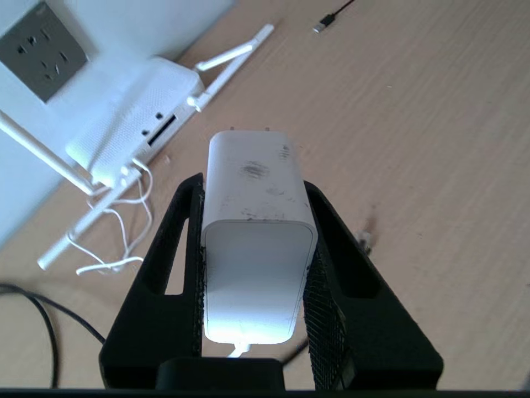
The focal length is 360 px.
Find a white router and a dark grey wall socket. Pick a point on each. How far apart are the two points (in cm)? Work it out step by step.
White router: pixel (134, 118), depth ≈ 48.6 cm
Dark grey wall socket: pixel (40, 50), depth ≈ 42.7 cm
Offset across the image ≈ 12.2 cm
Depth offset = 48.6 − 42.7 = 5.9 cm
Distance = √(offset across the image² + depth offset²) = √(12.2² + 5.9²) = 13.6 cm
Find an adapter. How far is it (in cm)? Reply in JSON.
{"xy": [253, 221], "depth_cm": 8.4}
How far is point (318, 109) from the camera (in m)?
0.417
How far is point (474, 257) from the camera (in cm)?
29.7
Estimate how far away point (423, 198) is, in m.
0.331
